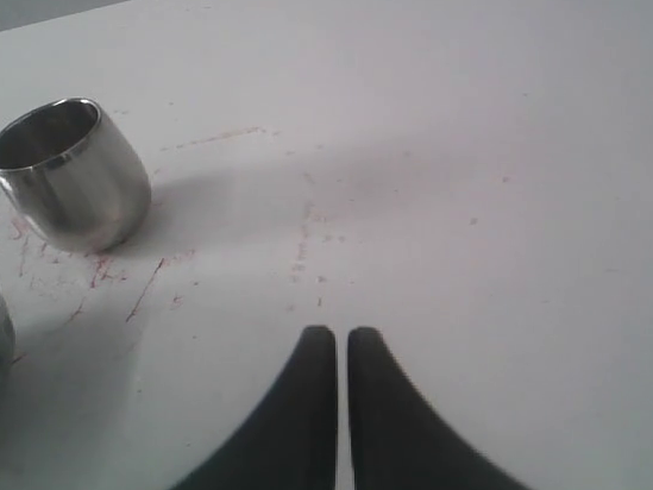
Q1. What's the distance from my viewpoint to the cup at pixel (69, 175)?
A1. approx. 331 mm

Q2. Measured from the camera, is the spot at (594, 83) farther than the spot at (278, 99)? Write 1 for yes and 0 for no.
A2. 0

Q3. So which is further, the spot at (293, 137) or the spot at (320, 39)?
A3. the spot at (320, 39)

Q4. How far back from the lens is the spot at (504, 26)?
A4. approx. 478 mm

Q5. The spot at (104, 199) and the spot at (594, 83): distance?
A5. approx. 332 mm

